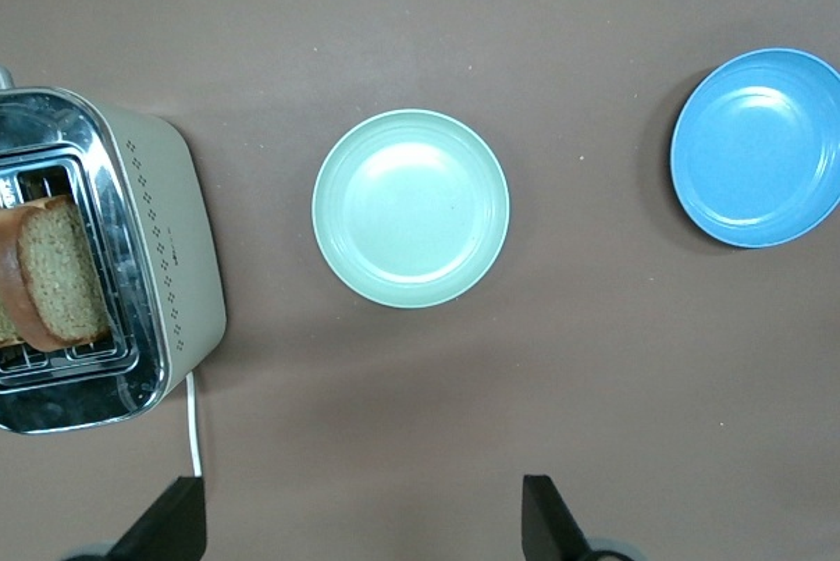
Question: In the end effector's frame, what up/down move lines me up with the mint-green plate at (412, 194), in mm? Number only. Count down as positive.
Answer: -119

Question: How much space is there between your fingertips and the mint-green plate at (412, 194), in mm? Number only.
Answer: 422

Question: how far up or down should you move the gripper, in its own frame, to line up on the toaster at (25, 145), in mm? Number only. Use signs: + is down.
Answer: -138

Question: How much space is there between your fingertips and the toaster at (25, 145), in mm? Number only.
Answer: 353

